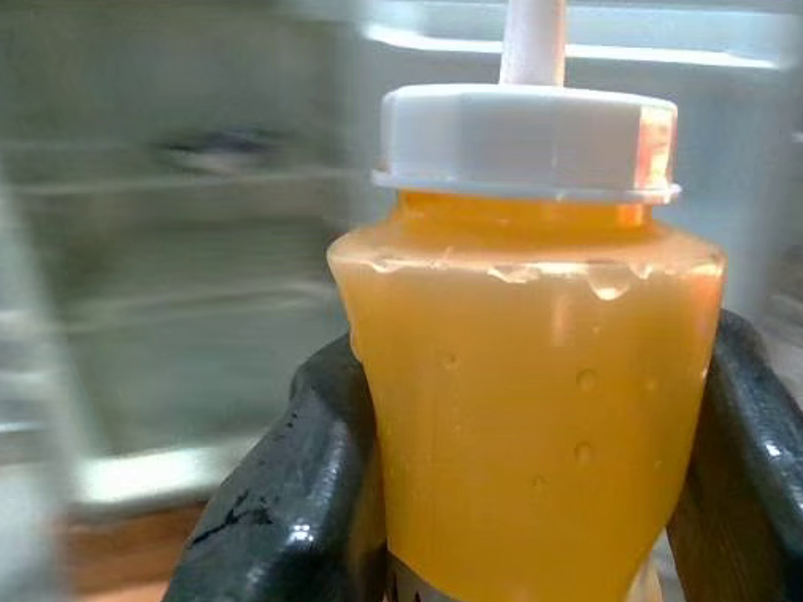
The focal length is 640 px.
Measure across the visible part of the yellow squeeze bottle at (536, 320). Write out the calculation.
Physical size: about 4.0 cm
Opposite edges: (351, 320), (716, 320)
Size in pixels = 716 - 351 = 365 px
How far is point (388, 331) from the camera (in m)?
0.07
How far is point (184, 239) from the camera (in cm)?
88.2
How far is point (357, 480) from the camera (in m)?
0.06
